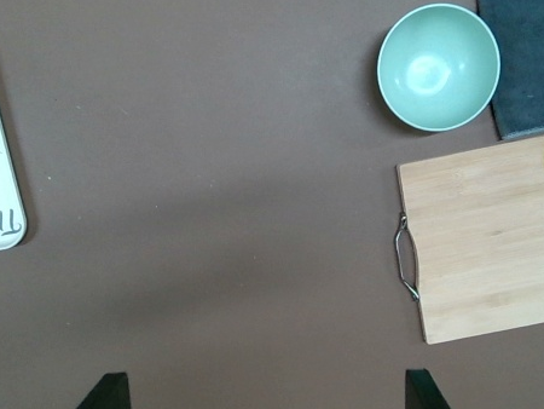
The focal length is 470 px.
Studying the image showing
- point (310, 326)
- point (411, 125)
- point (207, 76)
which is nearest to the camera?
point (411, 125)

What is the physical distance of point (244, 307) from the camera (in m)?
0.60

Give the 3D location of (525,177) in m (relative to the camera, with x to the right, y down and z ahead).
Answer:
(0.307, -0.033, 0.547)

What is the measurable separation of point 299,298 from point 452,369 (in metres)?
0.23

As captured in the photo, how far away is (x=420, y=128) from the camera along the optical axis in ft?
1.65

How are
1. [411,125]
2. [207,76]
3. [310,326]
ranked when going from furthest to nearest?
1. [310,326]
2. [207,76]
3. [411,125]

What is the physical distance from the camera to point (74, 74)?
567 millimetres

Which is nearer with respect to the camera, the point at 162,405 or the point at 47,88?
the point at 47,88

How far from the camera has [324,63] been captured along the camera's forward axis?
1.801ft

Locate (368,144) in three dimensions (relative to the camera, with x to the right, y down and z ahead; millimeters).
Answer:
(117, -72, 562)

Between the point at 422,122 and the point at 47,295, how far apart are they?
0.51m

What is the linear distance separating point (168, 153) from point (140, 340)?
0.25m

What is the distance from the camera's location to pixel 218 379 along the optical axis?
2.034 feet

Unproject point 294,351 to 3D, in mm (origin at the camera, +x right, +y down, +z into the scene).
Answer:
(30, 192, 608)

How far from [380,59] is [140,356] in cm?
47.3

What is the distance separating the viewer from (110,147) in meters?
0.58

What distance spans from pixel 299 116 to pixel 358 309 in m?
0.25

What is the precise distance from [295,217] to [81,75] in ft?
1.00

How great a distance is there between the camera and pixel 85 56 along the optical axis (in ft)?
1.85

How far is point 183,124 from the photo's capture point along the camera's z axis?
56.9 cm

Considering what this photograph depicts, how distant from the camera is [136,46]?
0.56 m

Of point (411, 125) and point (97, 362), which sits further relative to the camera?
point (97, 362)

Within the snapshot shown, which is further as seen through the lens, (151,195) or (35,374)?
(35,374)
